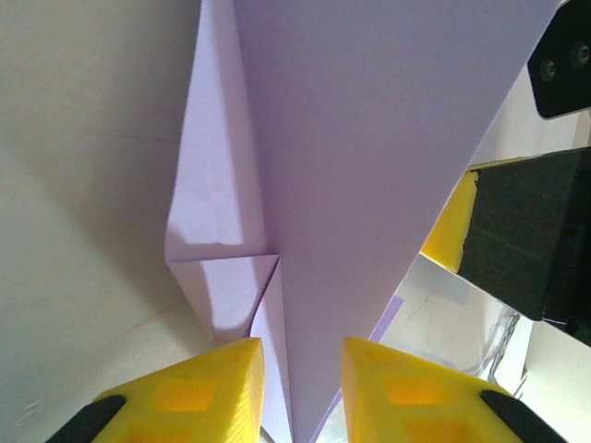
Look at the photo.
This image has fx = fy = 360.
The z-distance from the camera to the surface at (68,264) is 8.0 centimetres.
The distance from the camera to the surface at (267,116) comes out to 10.5 centimetres.
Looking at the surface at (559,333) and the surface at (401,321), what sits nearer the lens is the surface at (401,321).
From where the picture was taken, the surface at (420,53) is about 8.0 centimetres away.
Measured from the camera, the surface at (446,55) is 7.8 centimetres away.
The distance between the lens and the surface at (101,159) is 8.1 centimetres.
